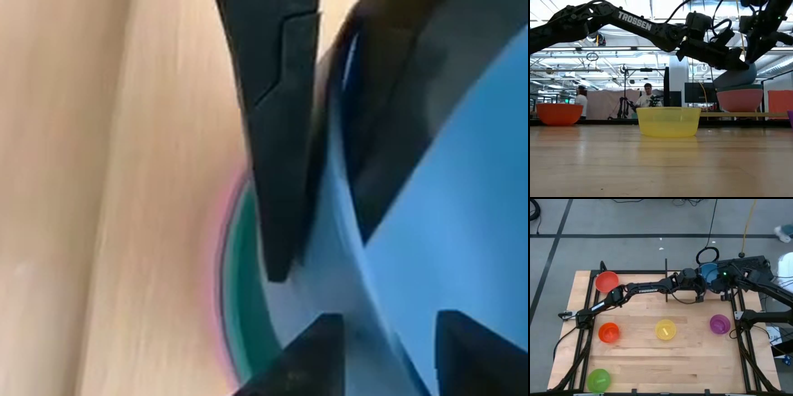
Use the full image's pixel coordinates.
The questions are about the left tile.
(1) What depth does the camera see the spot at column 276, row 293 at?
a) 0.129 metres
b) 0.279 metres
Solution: a
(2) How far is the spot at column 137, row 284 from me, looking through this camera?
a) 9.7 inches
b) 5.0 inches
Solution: a
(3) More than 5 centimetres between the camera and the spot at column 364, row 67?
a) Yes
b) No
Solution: a
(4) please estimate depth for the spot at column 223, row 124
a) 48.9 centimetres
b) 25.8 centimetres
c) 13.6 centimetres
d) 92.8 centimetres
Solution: b
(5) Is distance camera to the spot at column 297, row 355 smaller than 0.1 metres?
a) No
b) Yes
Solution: b
